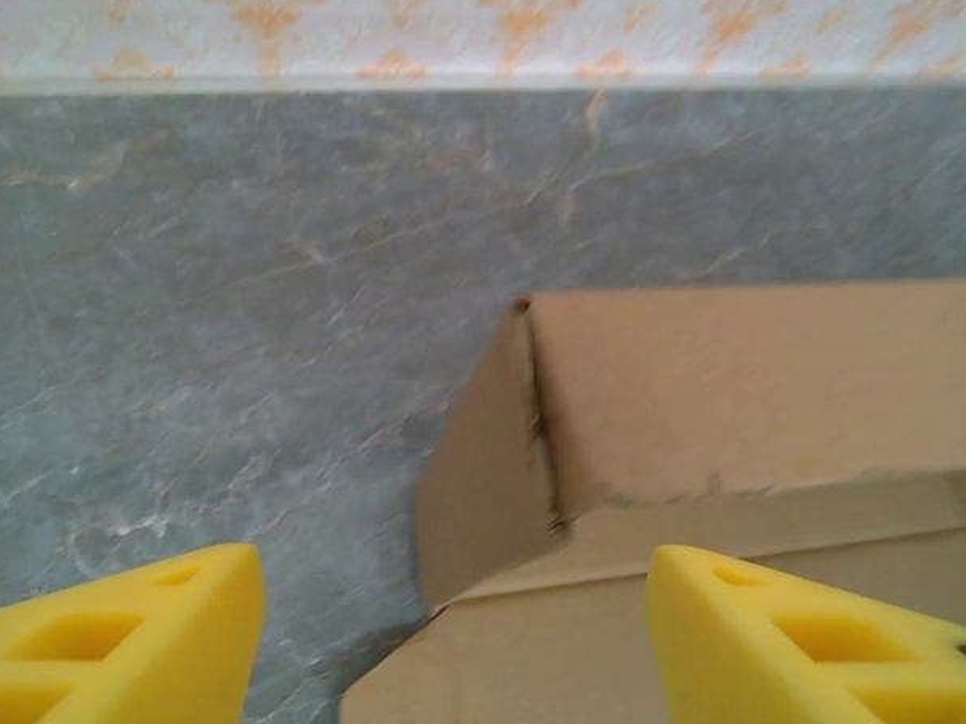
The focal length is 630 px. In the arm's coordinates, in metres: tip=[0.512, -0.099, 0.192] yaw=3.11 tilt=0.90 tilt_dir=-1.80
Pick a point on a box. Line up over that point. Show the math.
Box: at (779, 426)
Spot straight below the gripper: (355, 604)
Offset right in the picture ≈ 0.070 m
Offset up in the picture ≈ 0.028 m
Picture right, in the arm's axes = (cos(yaw), sin(yaw)) = (cos(3.11), sin(3.11)) = (-1.000, 0.032)
Picture up, in the arm's axes = (-sin(yaw), cos(yaw)) = (-0.032, -1.000)
Move = offset right × picture right + offset up × picture up = 0.070 × (-1.000, 0.032) + 0.028 × (-0.032, -1.000) = (-0.071, -0.026) m
New position = tip + move = (0.512, -0.099) + (-0.071, -0.026) = (0.441, -0.125) m
Distance to move = √((-0.071)² + (-0.026)²) = 0.076 m
Lined up already (within 0.02 m)? 0.076 ≥ 0.02, so no
